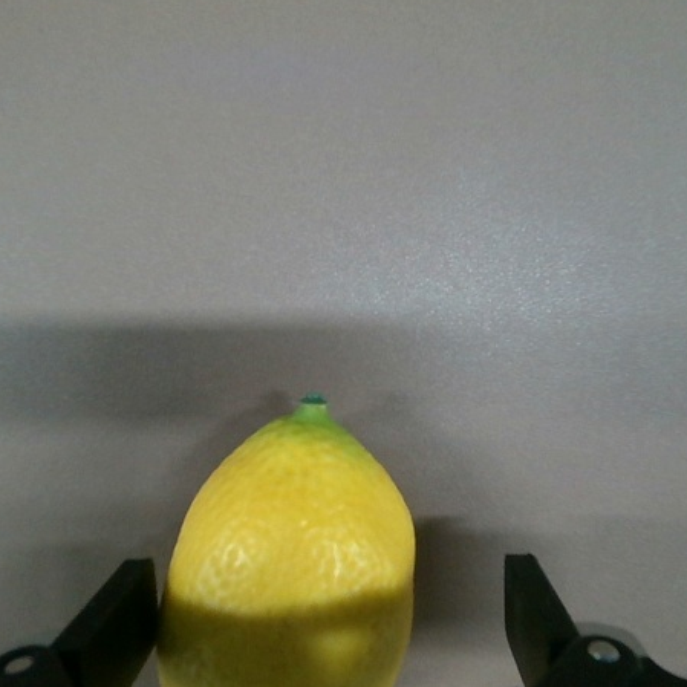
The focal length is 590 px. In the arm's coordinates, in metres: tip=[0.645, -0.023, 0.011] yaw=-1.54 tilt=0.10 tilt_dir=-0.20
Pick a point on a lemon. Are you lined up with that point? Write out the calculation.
Lemon: pixel (288, 568)
Where the gripper would land: (332, 565)
Gap right in the image ≈ -0.008 m
Gap up in the image ≈ 0.015 m
Image right, in the arm's axes = (cos(yaw), sin(yaw)) = (cos(-1.54), sin(-1.54)) = (0.031, -1.000)
Image up, in the arm's axes = (-sin(yaw), cos(yaw)) = (1.000, 0.031)
Move = gap right · image right + gap up · image up = -0.008 · (0.031, -1.000) + 0.015 · (1.000, 0.031) = (0.015, 0.008) m
Goal = tip + move = (0.645, -0.023) + (0.015, 0.008) = (0.660, -0.015) m
Distance to move = √(0.015² + 0.008²) = 0.017 m
Lined up (within 0.02 m)? 0.017 < 0.02, so yes
